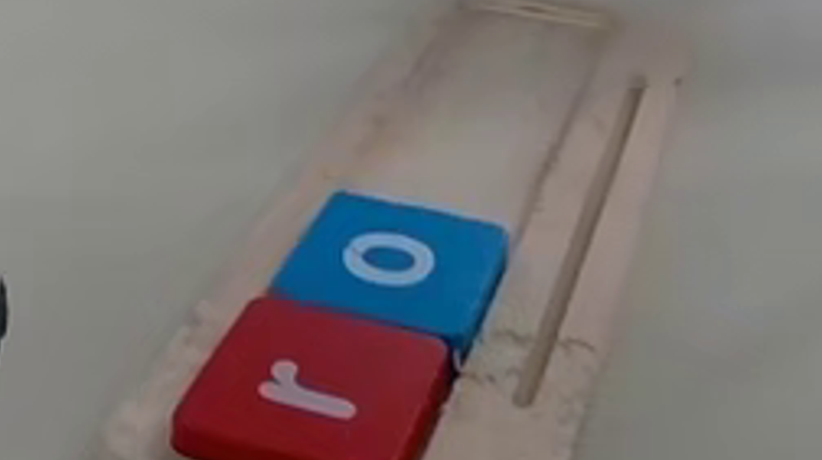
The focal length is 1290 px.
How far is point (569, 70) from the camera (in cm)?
29.9
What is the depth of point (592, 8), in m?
0.326
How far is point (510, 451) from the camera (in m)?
0.191
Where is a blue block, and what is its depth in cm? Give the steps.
Pixel: (406, 265)
Endpoints: (307, 234), (492, 296)
Span in pixels = sqrt((492 - 307)^2 + (296 - 234)^2) = 195 px
Real span: about 3.4 cm
Depth = focal length * real span / span in pixels = 1290 * 3.4 / 195 = 22.5 cm
